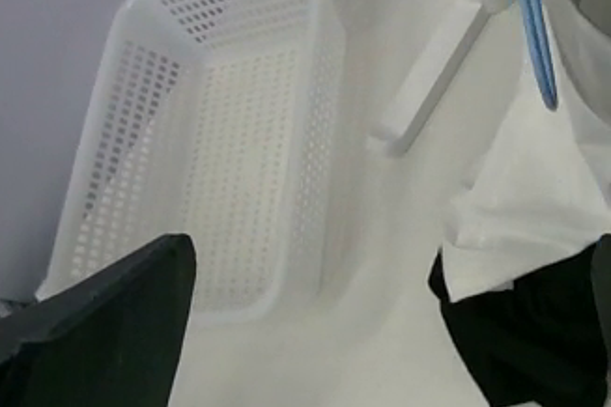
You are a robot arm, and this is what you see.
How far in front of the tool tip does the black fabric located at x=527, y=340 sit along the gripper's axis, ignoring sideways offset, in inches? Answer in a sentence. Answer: To be level with the black fabric located at x=527, y=340, the gripper must still advance 5.5 in.
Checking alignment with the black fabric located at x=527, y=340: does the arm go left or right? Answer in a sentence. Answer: With respect to the fingers, the black fabric located at x=527, y=340 is located on the right.
